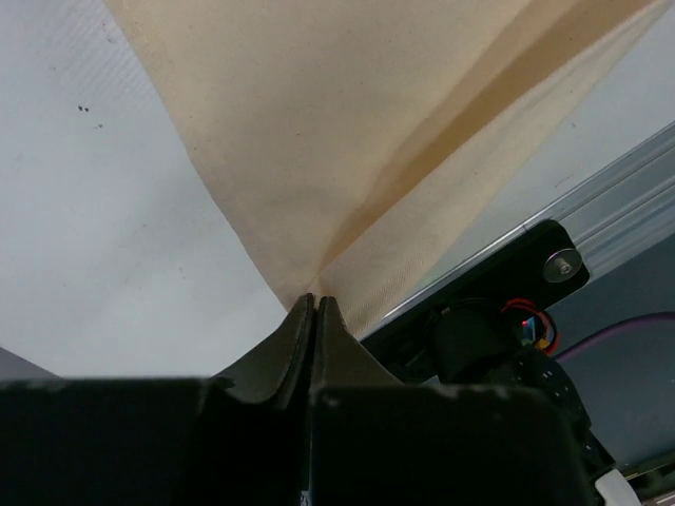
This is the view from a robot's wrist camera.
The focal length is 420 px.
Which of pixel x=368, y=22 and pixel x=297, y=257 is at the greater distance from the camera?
pixel x=297, y=257
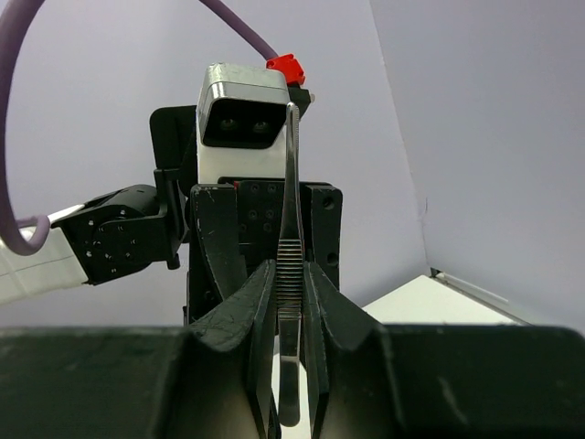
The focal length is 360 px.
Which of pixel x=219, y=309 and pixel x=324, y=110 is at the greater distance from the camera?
pixel x=324, y=110
